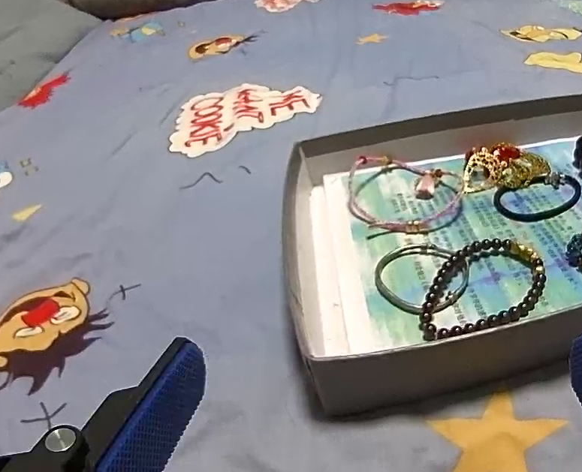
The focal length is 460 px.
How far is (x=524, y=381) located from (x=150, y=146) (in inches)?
14.63

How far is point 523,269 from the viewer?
209mm

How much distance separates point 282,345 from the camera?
20.9 cm

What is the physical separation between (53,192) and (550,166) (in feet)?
1.341

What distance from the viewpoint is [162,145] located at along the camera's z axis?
0.419 meters

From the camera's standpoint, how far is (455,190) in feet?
0.907

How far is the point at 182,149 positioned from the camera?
400 millimetres

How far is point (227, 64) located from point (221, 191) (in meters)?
0.339

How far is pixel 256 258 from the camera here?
26.5 cm

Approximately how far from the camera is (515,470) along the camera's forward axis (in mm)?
139

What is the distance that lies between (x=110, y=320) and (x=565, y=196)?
0.279 meters

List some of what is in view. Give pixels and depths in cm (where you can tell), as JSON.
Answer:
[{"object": "bed cover", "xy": [149, 257], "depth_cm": 28.7}, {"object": "black hair band", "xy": [538, 200]}, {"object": "shallow grey tray", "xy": [514, 344], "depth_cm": 14.9}]

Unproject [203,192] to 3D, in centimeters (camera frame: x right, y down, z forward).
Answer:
(-6.5, -3.1, 33.6)

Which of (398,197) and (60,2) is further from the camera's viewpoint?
(60,2)

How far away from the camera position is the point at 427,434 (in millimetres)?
158

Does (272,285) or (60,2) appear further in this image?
(60,2)

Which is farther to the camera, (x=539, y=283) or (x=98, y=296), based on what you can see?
(x=98, y=296)

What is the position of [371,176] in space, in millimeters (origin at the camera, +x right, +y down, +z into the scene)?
(54, -40, 307)
